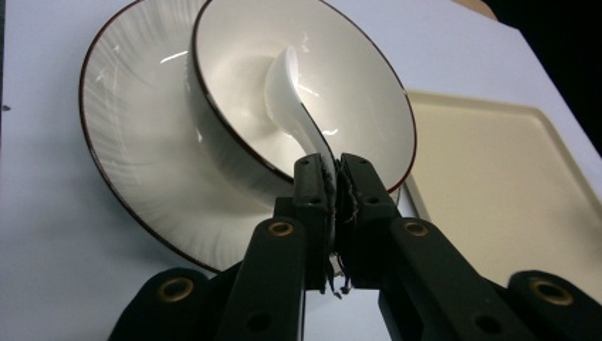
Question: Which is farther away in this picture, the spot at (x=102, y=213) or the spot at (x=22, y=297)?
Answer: spot at (x=102, y=213)

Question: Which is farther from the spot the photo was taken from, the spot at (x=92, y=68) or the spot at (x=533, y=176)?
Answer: spot at (x=533, y=176)

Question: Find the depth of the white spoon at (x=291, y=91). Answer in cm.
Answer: 13.6

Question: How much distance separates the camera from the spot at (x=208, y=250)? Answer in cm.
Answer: 12.9

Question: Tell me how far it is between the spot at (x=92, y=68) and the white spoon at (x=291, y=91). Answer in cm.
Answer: 8.3

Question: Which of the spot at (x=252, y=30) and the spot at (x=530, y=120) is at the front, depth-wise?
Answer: spot at (x=252, y=30)

